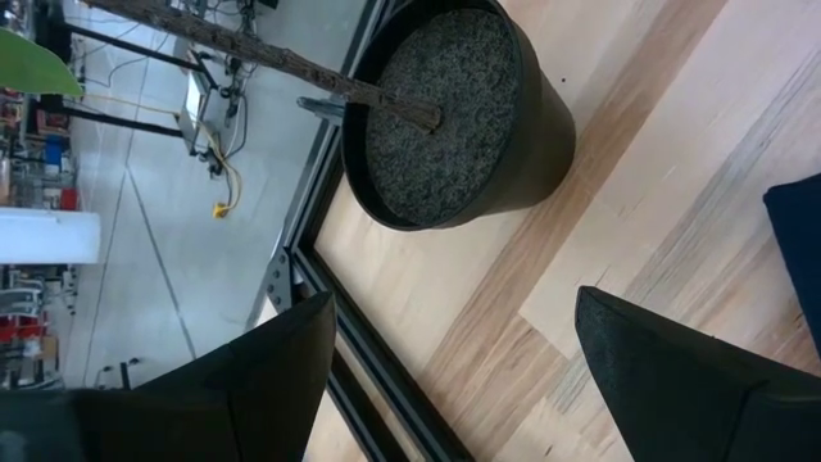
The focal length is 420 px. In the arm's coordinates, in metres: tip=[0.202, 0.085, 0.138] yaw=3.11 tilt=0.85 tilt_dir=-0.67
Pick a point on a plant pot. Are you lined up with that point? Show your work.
Plant pot: pixel (531, 164)
Going straight down, the gripper lands at: (631, 294)
Error right in the picture ~ -0.024 m
Error up in the picture ~ 0.064 m
Picture right, in the arm's axes = (cos(yaw), sin(yaw)) = (cos(3.11), sin(3.11)) = (-1.000, 0.032)
Picture up, in the arm's axes = (-sin(yaw), cos(yaw)) = (-0.032, -1.000)
Move = error right * picture right + error up * picture up = -0.024 * (-1.000, 0.032) + 0.064 * (-0.032, -1.000) = (0.022, -0.065) m
Target = tip + move = (0.202, 0.085) + (0.022, -0.065) = (0.224, 0.020) m
Distance to move = sqrt(0.022**2 + (-0.065)**2) = 0.069 m
Lined up (within 0.02 m)? 0.069 >= 0.02, so no
